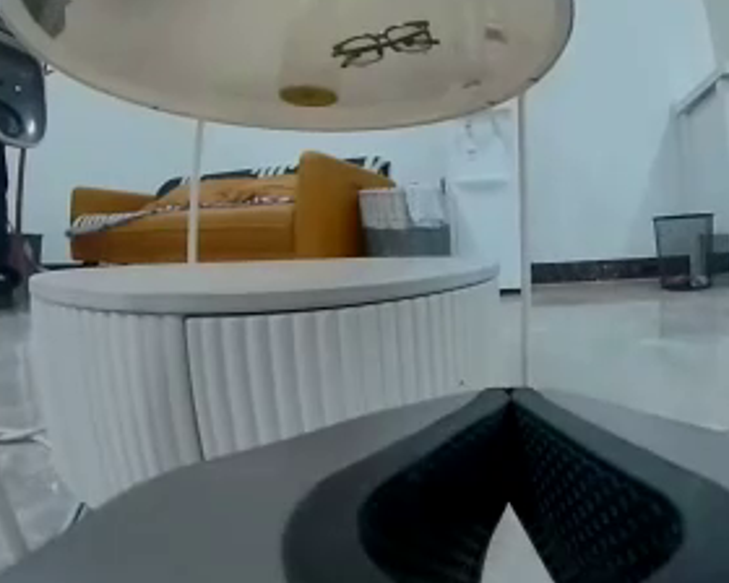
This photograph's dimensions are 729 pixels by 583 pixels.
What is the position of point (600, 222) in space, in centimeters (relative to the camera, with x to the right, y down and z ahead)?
(103.0, -27.7, 151.6)

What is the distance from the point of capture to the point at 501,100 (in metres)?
0.487

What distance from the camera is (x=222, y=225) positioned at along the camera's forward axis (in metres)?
1.561

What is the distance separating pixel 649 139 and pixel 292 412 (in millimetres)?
1869

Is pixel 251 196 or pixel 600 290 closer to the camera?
pixel 600 290

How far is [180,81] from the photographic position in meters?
0.498

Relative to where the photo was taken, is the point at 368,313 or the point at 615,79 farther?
the point at 615,79

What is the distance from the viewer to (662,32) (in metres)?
1.234

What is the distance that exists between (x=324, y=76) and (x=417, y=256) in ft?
2.937

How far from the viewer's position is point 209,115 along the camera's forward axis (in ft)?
2.039

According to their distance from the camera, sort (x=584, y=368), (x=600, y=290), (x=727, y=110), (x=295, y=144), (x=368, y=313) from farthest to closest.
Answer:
(x=295, y=144) → (x=600, y=290) → (x=727, y=110) → (x=584, y=368) → (x=368, y=313)

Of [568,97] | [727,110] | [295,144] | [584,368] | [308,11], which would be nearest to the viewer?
[308,11]

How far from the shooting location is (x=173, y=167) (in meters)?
2.647

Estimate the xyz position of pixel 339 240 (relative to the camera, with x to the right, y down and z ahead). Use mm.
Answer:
(-95, -186, 1511)

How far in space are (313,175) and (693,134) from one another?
5.060ft

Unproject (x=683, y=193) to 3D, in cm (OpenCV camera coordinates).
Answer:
(139.7, -38.4, 132.7)

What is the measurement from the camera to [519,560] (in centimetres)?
24.7

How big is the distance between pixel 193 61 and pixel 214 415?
432 millimetres

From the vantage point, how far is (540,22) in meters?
0.286

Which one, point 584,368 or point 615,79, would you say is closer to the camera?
point 584,368

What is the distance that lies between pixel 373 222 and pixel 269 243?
0.378 m

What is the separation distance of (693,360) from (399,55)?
25.78 inches

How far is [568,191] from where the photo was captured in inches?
61.38
